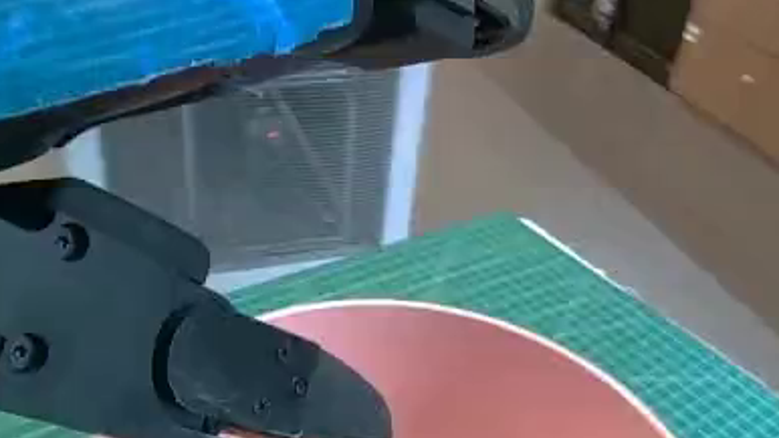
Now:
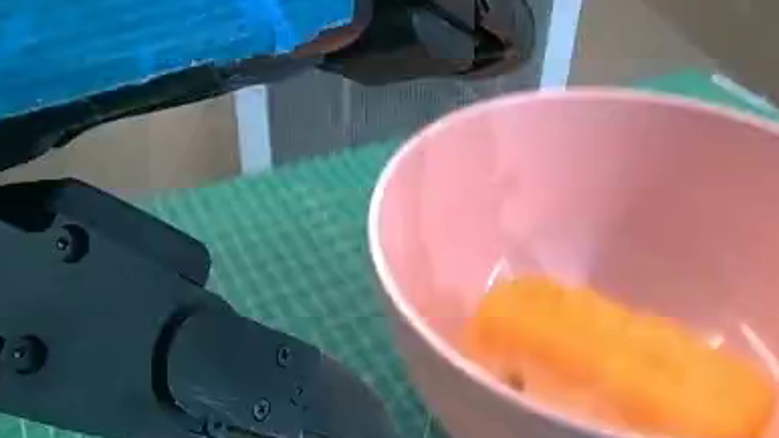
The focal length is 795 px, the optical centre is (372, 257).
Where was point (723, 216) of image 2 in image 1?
out of view
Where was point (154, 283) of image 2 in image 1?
on the gripper
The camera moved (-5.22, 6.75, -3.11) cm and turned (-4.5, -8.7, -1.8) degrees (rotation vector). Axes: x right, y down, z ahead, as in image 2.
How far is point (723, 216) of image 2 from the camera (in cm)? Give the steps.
Same point in image 1: out of view, so can't triangulate
Depth ≈ 33.0 cm
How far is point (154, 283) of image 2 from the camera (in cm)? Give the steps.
Same point in image 1: it moves with the camera, so can't triangulate
Depth ≈ 9.6 cm
